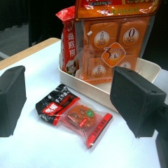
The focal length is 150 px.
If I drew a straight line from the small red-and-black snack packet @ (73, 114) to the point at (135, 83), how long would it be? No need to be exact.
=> The direct distance between the small red-and-black snack packet @ (73, 114) and the point at (135, 83) works out to 10in.
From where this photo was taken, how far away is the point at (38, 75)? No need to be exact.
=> The point at (38, 75) has a depth from the camera of 18in.
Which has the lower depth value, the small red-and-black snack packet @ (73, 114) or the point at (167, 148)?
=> Checking the small red-and-black snack packet @ (73, 114) against the point at (167, 148), the one with less depth is the point at (167, 148).
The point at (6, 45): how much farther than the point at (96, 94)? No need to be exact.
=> The difference in camera distance, the point at (6, 45) minus the point at (96, 94), is 62in.
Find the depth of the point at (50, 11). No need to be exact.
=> The photo places the point at (50, 11) at a depth of 57in.
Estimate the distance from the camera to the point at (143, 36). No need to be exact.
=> The range from the camera to the point at (143, 36) is 14in.
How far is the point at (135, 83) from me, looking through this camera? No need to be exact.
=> The point at (135, 83) lies at roughly 4in from the camera.
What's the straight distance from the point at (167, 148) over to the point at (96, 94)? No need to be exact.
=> The estimated distance from the point at (96, 94) to the point at (167, 148) is 12in.
